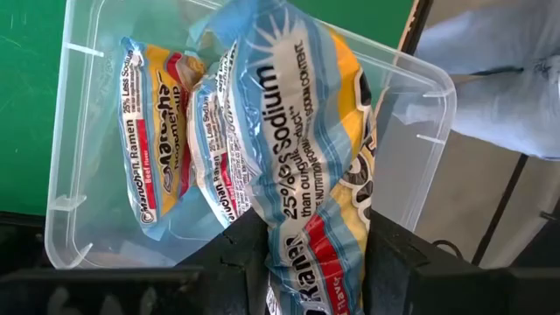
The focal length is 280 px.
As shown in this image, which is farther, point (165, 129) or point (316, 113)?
point (165, 129)

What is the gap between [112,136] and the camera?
11.29 inches

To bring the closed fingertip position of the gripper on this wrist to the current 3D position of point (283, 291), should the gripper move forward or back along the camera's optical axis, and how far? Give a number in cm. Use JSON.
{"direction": "back", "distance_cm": 2.7}

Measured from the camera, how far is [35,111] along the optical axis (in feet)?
0.86

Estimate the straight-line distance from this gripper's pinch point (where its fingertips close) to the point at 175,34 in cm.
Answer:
25.0

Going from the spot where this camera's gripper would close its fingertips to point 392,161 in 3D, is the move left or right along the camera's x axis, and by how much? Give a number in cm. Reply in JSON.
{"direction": "right", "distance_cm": 14.5}

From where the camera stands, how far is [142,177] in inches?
7.92

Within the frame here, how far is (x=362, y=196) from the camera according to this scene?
0.08 m

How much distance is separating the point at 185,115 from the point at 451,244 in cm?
193.2

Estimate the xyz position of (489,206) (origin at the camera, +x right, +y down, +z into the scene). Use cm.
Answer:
(126.4, 28.0, 171.3)

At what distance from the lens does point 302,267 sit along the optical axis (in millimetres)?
76

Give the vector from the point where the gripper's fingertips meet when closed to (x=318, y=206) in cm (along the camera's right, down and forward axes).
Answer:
(-0.1, -0.7, -3.6)

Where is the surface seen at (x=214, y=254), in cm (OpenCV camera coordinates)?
(-1.5, 2.1, 6.4)

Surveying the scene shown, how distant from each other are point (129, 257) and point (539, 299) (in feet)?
1.18

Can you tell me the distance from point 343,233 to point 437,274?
27 millimetres

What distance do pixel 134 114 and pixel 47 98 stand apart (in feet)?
0.46

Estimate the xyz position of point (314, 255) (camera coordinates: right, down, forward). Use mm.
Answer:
(9, 25, 75)

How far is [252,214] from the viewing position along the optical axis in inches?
3.45

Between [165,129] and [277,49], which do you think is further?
[165,129]

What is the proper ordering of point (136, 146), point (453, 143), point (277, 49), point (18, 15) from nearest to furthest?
point (277, 49) → point (136, 146) → point (18, 15) → point (453, 143)

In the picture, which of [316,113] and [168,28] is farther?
[168,28]

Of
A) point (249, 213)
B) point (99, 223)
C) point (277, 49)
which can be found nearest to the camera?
point (277, 49)

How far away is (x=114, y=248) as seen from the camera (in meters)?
0.31

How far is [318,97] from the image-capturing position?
6.9 centimetres

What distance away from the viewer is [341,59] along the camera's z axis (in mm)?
71

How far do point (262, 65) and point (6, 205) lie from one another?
34.6cm
